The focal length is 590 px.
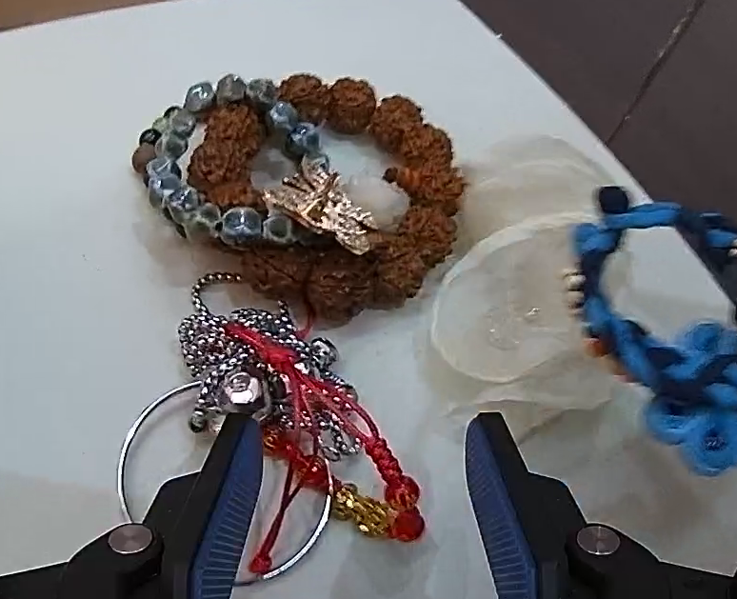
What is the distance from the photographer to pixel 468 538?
13.6 cm

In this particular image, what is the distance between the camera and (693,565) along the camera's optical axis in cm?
14.2

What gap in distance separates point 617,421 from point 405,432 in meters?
0.068

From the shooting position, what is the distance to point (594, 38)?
0.588 m

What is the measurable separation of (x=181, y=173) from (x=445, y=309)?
8.7 cm

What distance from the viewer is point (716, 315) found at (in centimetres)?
19.9

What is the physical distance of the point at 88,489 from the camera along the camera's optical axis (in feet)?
0.393

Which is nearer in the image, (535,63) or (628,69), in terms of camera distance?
(628,69)

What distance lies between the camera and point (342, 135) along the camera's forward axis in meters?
0.203

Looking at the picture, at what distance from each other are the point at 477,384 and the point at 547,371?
2.0 cm

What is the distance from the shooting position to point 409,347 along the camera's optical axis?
163 millimetres

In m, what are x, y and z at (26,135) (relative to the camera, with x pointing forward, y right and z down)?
(0.169, -0.116, -0.054)

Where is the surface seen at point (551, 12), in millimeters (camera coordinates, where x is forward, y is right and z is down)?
(625, 224, -345)

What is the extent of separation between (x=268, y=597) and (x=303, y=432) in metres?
0.040

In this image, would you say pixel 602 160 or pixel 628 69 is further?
pixel 628 69

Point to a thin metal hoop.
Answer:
(137, 452)

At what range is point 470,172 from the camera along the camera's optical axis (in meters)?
0.186

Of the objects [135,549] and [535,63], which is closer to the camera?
[135,549]
